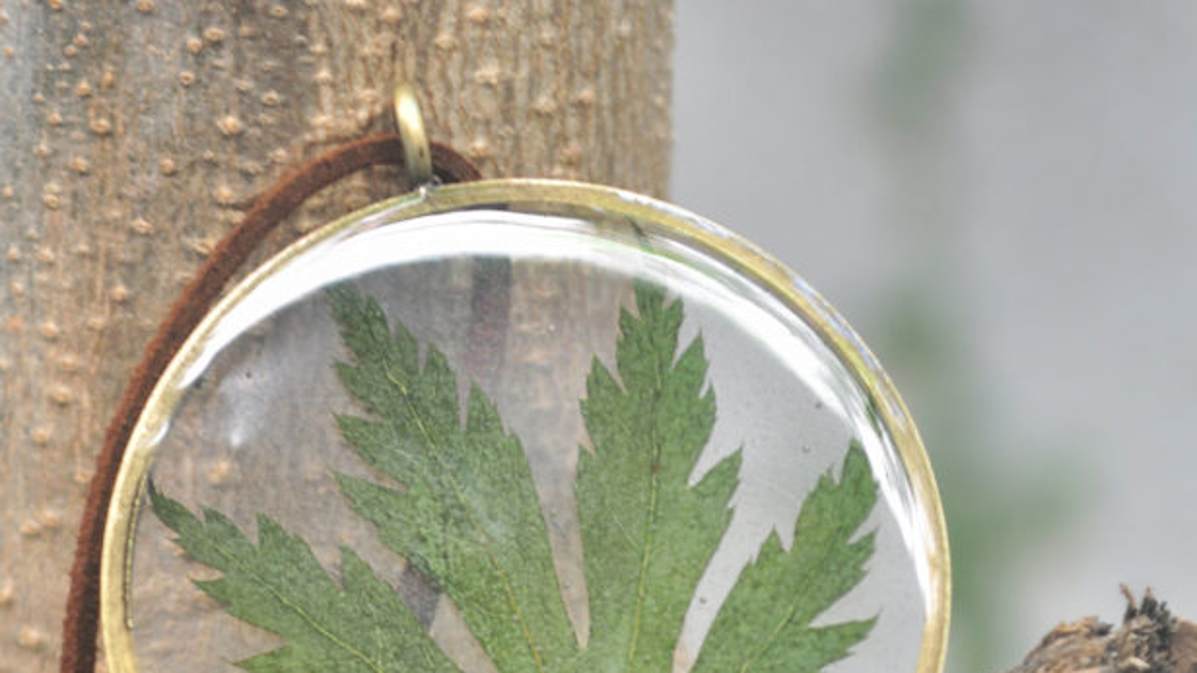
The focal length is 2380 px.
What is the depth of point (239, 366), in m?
0.13
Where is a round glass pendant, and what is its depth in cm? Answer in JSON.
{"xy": [527, 588], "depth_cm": 12.8}
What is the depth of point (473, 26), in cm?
14.0
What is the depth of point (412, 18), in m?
0.14
